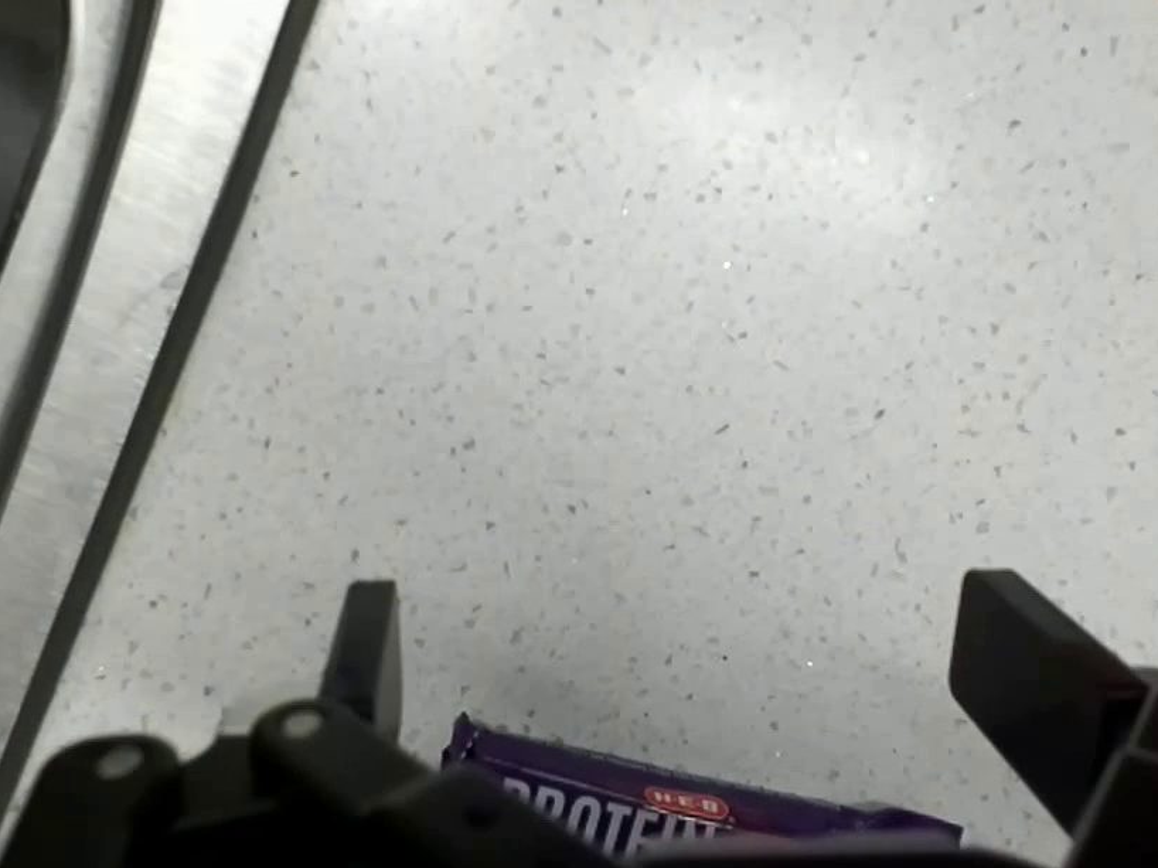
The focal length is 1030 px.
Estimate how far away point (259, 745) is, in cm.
11.0
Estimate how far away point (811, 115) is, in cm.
25.0
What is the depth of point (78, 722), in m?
0.277
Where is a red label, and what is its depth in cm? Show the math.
Pixel: (695, 804)
Edge pixels: (643, 797), (728, 811)
Size in the image = sqrt((728 - 643)^2 + (811 - 797)^2) = 86 px
True size ≈ 2.3 cm
Depth = focal length * true size / size in the image = 1030 * 2.3 / 86 = 27.5 cm
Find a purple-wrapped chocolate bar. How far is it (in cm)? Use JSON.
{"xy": [626, 804], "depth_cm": 26.4}
